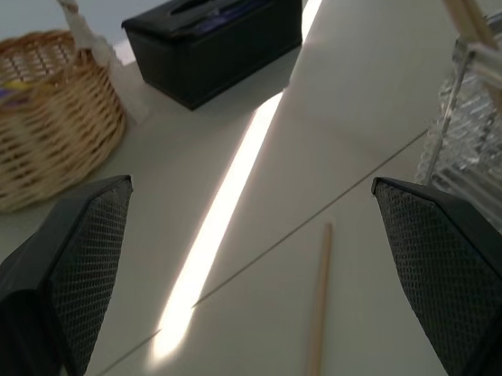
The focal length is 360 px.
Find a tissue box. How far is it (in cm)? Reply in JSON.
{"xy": [217, 33], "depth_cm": 40.5}
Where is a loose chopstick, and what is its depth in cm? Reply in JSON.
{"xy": [320, 294], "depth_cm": 23.7}
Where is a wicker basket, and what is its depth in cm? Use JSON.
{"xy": [13, 123], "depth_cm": 30.7}
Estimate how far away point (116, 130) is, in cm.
39.2
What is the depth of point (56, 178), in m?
0.350
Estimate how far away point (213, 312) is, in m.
0.244
